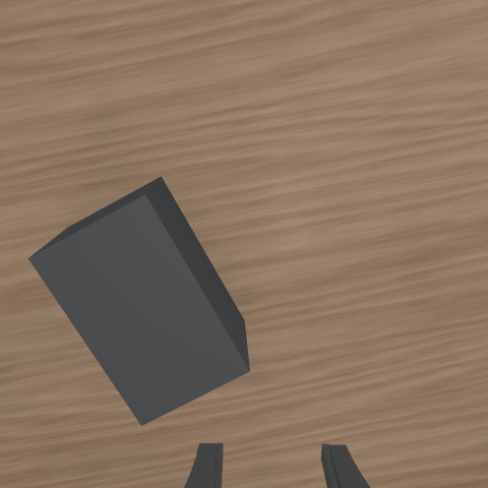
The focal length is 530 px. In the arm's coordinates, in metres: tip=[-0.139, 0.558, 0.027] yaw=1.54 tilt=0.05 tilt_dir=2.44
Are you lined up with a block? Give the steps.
Block: pixel (146, 301)
Spot straight below the gripper: (254, 330)
Gap right in the picture ≈ -0.037 m
Gap up in the picture ≈ 0.028 m
Picture right, in the arm's axes = (cos(yaw), sin(yaw)) = (cos(1.54), sin(1.54)) = (0.031, 1.000)
Picture up, in the arm's axes = (-sin(yaw), cos(yaw)) = (-1.000, 0.031)
Move = gap right × picture right + gap up × picture up = -0.037 × (0.031, 1.000) + 0.028 × (-1.000, 0.031) = (-0.029, -0.036) m
Target = tip + move = (-0.139, 0.558) + (-0.029, -0.036) = (-0.168, 0.522) m
Distance to move = √((-0.029)² + (-0.036)²) = 0.046 m
Lined up (within 0.02 m)? 0.046 ≥ 0.02, so no
